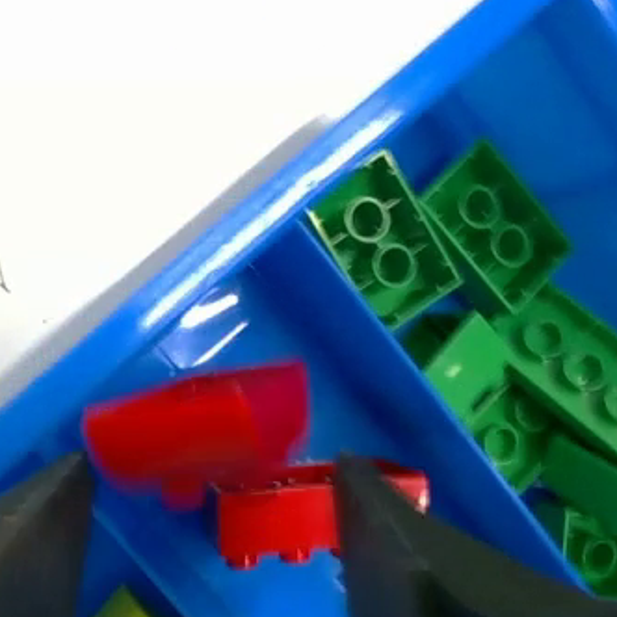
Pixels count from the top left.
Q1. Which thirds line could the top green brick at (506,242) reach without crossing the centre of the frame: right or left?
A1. right

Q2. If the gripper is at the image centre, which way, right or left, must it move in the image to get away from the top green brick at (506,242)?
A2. left

